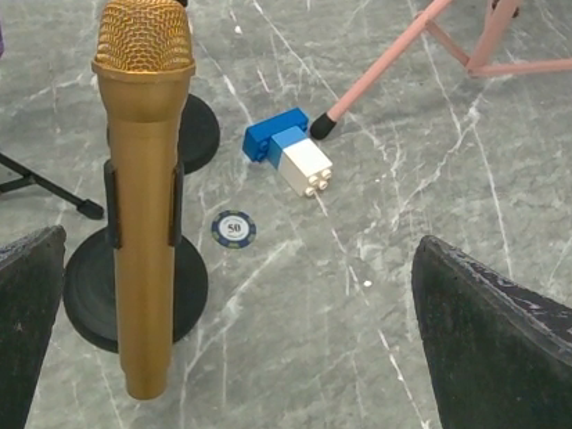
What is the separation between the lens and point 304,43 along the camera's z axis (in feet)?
2.347

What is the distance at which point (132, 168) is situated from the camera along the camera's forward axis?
0.973 ft

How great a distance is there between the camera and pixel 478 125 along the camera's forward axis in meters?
0.685

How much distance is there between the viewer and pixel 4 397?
4.54 inches

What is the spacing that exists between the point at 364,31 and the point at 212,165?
12.13 inches

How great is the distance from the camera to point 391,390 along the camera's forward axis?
478 mm

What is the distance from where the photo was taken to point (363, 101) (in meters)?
0.673

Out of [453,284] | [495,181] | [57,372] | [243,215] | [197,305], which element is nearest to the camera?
[453,284]

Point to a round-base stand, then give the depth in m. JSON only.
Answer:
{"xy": [87, 298], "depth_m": 0.456}

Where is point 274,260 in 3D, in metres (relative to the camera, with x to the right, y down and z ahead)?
(-0.010, 0.040, 0.528)

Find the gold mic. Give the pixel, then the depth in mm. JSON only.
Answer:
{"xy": [144, 212], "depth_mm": 309}

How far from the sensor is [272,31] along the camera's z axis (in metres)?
0.719

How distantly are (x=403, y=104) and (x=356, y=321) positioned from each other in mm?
288

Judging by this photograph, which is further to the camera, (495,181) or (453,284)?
(495,181)

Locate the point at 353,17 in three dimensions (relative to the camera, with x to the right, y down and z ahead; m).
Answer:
(0.088, -0.258, 0.768)

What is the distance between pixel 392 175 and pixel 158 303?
1.114 feet

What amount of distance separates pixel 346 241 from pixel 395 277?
5.4 cm

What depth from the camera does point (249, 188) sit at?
570 millimetres

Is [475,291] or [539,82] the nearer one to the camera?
[475,291]
